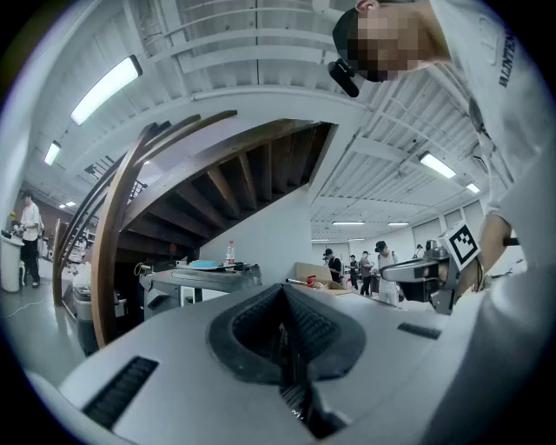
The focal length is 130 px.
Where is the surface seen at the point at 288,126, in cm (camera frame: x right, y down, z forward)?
(7.5, -80.7, 97.5)

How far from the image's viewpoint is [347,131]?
1.110 metres

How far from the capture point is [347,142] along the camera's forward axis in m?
1.258

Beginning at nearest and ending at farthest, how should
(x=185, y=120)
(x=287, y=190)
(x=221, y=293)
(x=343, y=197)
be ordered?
(x=221, y=293)
(x=185, y=120)
(x=287, y=190)
(x=343, y=197)

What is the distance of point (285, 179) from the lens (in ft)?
5.819

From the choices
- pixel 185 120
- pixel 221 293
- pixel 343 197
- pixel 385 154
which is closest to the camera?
pixel 221 293

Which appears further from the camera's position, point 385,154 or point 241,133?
point 385,154

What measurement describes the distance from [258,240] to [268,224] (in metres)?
0.288

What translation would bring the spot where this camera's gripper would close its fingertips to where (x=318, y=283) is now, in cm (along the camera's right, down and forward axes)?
(43.2, 67.3, 127.9)

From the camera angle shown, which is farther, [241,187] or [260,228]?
[260,228]

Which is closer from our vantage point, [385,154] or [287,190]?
[385,154]

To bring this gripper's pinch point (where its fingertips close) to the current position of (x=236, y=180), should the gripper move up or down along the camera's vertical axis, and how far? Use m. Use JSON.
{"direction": "up", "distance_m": 0.464}

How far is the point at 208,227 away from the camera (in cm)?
175.8

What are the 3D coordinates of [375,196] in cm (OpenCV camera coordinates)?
(247.2, -62.1, 291.9)

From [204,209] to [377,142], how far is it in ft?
7.727

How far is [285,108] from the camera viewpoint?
917mm

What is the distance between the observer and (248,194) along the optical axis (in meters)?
1.530

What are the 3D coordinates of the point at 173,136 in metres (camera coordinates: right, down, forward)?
(-0.894, -0.712, 0.797)

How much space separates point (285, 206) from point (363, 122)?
62.38 inches

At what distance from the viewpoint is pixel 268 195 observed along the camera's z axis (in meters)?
1.885

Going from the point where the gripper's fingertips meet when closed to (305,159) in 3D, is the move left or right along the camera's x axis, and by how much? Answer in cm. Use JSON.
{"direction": "right", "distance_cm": 31.9}

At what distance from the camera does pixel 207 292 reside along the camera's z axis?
0.539 metres

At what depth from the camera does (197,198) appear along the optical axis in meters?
1.090

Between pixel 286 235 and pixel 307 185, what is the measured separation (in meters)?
1.000

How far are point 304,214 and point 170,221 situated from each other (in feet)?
6.150

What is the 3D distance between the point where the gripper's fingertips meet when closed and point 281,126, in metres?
1.211

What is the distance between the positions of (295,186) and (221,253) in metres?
1.619
